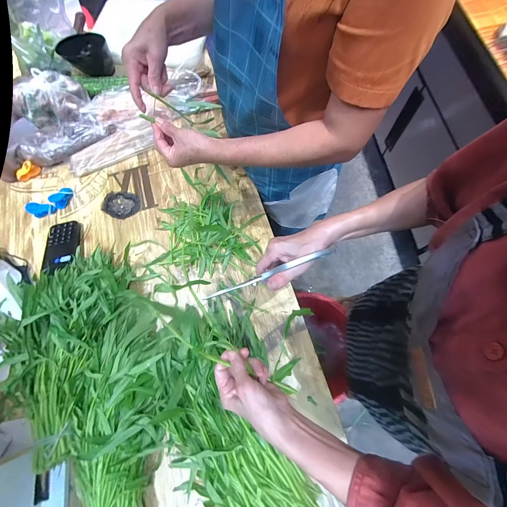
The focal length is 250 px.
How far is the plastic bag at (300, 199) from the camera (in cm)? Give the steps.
Opposite edges: (267, 212), (338, 174)
Physical size: about 21.7 cm
Apparent size = sqrt((338 - 267)^2 + (212 - 174)^2) = 81 px
Distance = focal length * physical size / apparent size = 250 * 21.7 / 81 = 67.0 cm
